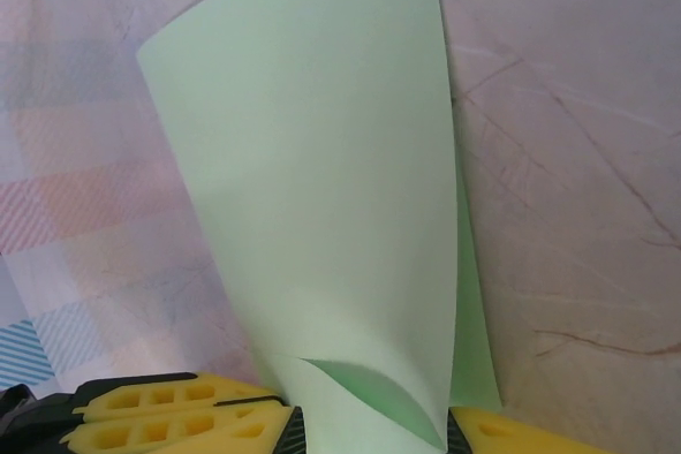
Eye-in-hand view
How far must I push the gripper forward so the fingertips line up with the green paper at 301,95? [centimetres]
4.1 centimetres
Left or right: where is the green paper at 301,95 relative to the jaws?
Left
